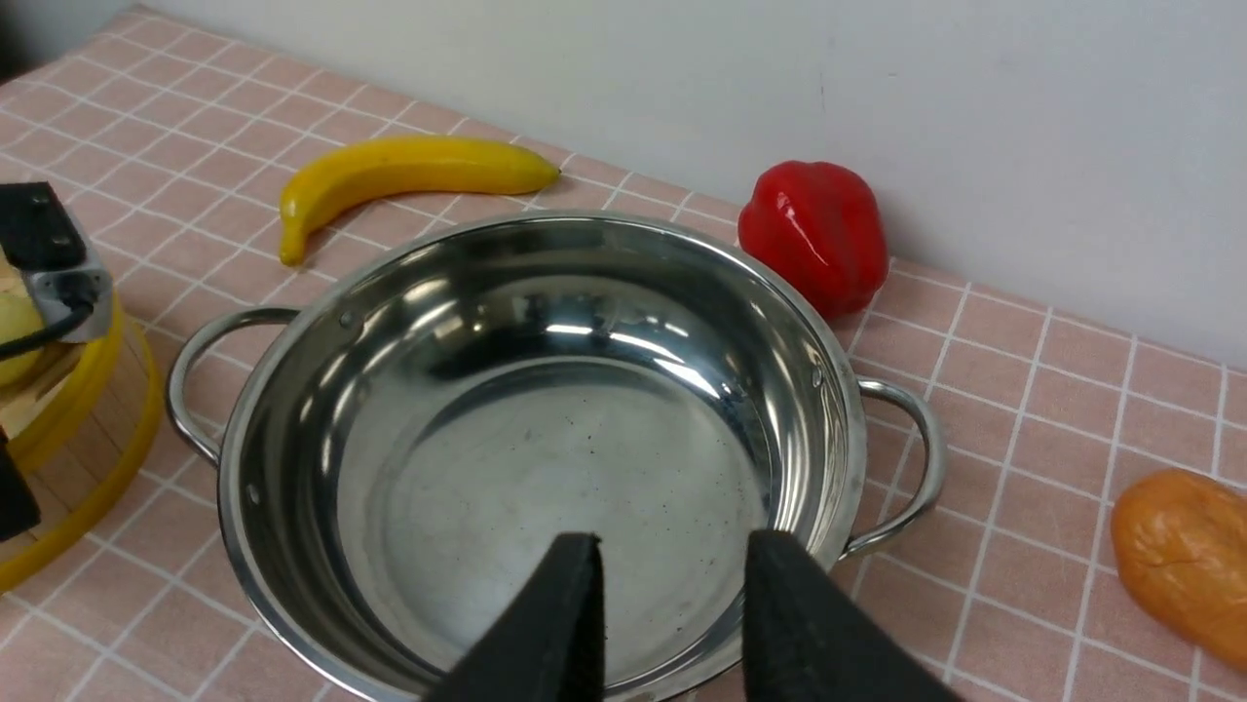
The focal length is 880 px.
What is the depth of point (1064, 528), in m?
0.438
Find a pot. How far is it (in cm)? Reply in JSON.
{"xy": [293, 420], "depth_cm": 41.8}
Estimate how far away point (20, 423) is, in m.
0.408
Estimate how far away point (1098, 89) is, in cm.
45.5
